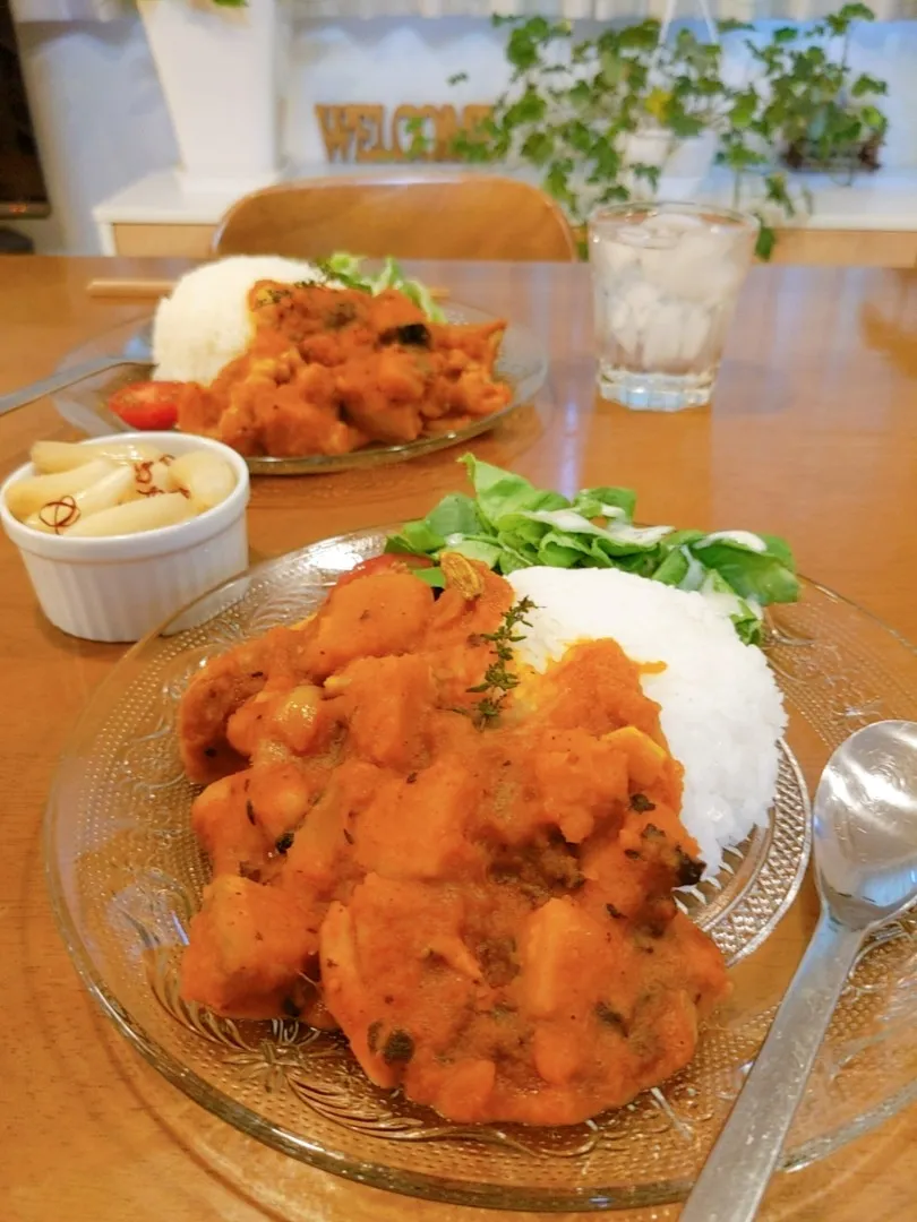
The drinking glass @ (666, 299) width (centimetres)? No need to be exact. It's about 6 centimeters across.
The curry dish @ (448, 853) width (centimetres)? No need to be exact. It's about 15 centimeters across.
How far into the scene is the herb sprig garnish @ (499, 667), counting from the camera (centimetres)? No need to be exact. It's roughly 47 centimeters from the lens.
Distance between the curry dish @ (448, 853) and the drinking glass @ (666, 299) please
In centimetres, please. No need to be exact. It comes to 35 centimeters.
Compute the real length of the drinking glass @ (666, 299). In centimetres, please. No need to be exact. Around 10 centimeters, longest side.
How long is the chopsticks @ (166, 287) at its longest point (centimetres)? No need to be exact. It's 20 centimeters long.
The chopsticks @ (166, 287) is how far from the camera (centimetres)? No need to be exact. 85 centimeters.
